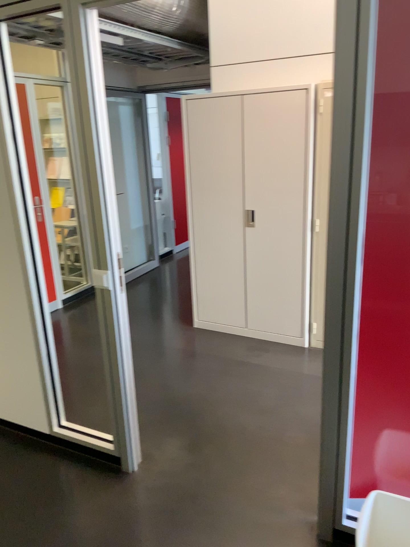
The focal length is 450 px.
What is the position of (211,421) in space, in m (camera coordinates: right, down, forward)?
(0.04, 0.89, 2.64)

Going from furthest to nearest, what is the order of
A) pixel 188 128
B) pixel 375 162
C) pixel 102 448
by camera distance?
pixel 188 128 > pixel 102 448 > pixel 375 162

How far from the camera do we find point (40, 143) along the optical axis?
4156 mm

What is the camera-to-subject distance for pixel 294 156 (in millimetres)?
3146

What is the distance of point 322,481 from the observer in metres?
1.78

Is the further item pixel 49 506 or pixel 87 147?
pixel 49 506

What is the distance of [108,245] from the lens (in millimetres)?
1960

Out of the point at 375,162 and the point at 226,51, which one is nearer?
the point at 375,162

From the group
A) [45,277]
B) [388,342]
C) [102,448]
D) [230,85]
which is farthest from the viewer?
[45,277]

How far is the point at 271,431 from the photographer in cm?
251

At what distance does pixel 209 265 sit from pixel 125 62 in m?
2.29

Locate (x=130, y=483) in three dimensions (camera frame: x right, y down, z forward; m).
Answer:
(-0.36, 1.04, 2.20)

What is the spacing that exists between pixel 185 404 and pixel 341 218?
1784 mm

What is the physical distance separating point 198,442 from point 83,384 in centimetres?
98

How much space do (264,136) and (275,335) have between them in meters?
1.53

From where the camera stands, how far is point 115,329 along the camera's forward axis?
2096mm

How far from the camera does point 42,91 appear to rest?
13.6ft

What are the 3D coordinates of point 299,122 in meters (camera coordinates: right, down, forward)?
(0.64, -0.99, 3.07)

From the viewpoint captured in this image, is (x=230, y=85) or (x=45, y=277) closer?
(x=230, y=85)

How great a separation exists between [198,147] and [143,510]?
8.15 ft

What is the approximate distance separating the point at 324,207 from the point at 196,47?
6.63ft

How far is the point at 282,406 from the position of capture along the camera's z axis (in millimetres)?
2740

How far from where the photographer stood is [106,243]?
6.42 feet
